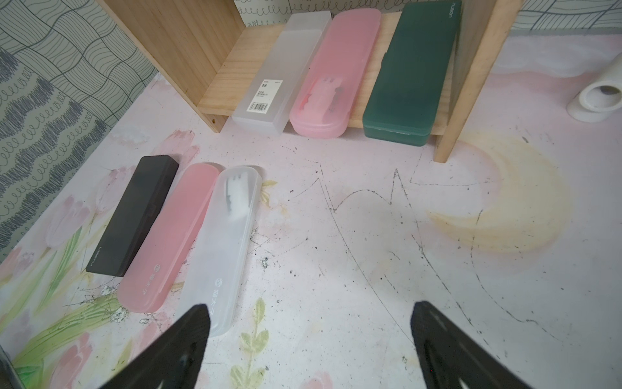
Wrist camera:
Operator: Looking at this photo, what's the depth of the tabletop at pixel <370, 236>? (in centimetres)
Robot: Around 27.0 centimetres
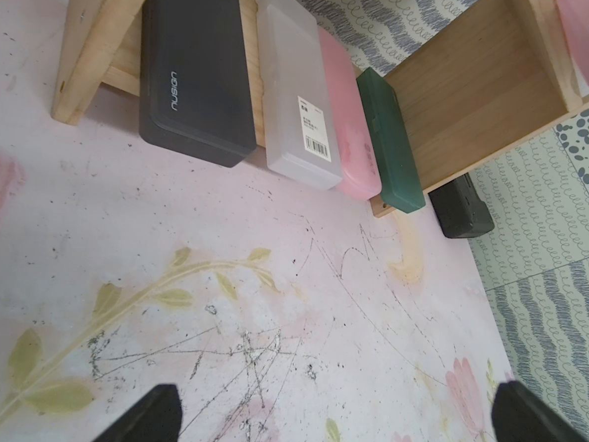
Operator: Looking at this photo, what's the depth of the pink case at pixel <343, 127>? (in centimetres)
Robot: Around 35.3 centimetres
